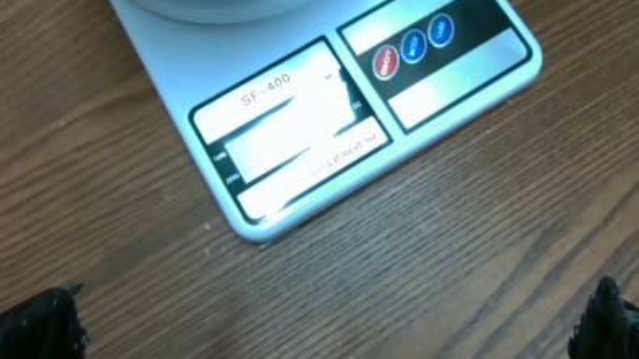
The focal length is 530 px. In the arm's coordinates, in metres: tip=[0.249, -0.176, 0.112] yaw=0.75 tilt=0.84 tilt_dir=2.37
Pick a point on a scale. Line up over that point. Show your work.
Scale: at (324, 67)
Going straight down, the gripper lands at: (352, 333)
Gap right in the picture: about -0.012 m
Gap up in the picture: about 0.106 m
Picture right, in the arm's axes = (cos(yaw), sin(yaw)) = (cos(0.75), sin(0.75)) = (0.732, 0.682)
Picture up, in the arm's axes = (-sin(yaw), cos(yaw)) = (-0.682, 0.732)
Move = gap right * picture right + gap up * picture up = -0.012 * (0.732, 0.682) + 0.106 * (-0.682, 0.732) = (-0.081, 0.069) m
New position = tip + move = (0.249, -0.176) + (-0.081, 0.069) = (0.168, -0.107) m
Length of the move = sqrt((-0.081)^2 + 0.069^2) = 0.106 m
Lined up before moving (within 0.02 m)? 0.106 >= 0.02, so no
